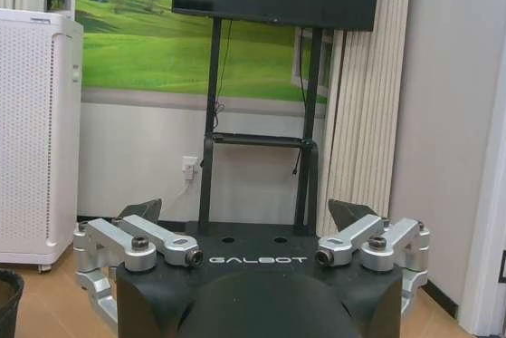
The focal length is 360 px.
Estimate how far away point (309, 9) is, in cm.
165.7
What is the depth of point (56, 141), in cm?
140.2
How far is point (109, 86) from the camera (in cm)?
188.8
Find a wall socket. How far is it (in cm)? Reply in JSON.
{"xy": [189, 160], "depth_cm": 195.1}
